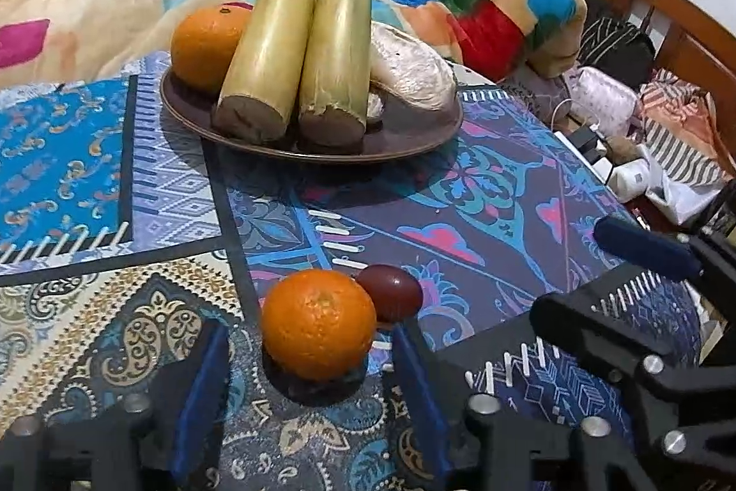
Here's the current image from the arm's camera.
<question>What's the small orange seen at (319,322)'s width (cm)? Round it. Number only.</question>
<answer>3</answer>
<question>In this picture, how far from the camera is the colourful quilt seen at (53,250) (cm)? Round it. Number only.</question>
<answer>15</answer>
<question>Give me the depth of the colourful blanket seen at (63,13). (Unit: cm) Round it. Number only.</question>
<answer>40</answer>
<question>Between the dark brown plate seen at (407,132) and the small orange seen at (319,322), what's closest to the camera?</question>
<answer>small orange</answer>
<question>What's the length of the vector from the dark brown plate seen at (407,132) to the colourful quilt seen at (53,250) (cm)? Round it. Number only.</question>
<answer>20</answer>
